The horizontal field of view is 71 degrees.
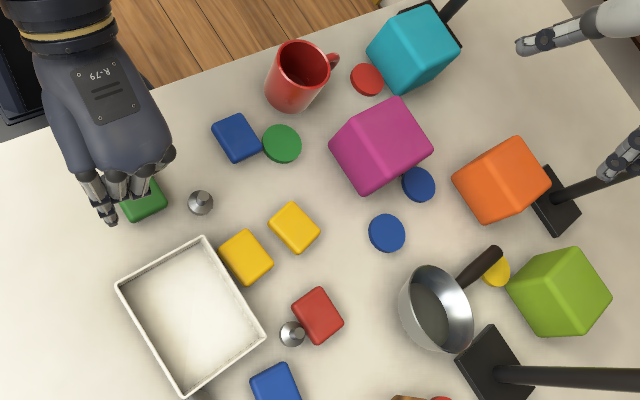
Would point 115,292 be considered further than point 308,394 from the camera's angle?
No

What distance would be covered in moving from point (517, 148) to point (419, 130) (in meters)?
0.162

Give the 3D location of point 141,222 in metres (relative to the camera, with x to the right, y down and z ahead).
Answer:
(-0.192, 0.024, 0.480)

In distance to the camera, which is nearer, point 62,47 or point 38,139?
point 62,47

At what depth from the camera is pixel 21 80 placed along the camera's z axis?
94.2 centimetres

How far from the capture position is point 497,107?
0.755m

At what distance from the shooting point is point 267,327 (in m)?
0.496

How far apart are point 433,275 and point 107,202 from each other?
1.302 feet

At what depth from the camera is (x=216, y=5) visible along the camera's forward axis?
167.9 centimetres

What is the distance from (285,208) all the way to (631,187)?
68.6 centimetres

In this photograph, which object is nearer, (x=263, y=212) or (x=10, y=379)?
(x=10, y=379)

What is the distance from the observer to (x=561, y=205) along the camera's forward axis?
0.721 m

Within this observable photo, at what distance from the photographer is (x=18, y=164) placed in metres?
0.452

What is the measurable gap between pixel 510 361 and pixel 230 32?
1.485 m

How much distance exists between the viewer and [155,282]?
46.4 cm

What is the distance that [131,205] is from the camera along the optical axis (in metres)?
0.466

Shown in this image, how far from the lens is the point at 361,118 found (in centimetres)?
53.5

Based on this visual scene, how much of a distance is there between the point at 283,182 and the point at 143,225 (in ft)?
0.563

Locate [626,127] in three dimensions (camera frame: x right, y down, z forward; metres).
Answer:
(0.605, -0.143, 0.881)

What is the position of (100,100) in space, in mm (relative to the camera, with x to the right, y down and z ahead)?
(-152, -69, 309)

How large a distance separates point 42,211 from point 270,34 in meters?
1.445

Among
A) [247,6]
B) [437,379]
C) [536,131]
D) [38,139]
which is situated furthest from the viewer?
[247,6]

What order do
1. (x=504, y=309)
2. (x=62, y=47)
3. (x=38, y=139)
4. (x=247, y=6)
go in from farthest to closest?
(x=247, y=6), (x=504, y=309), (x=38, y=139), (x=62, y=47)
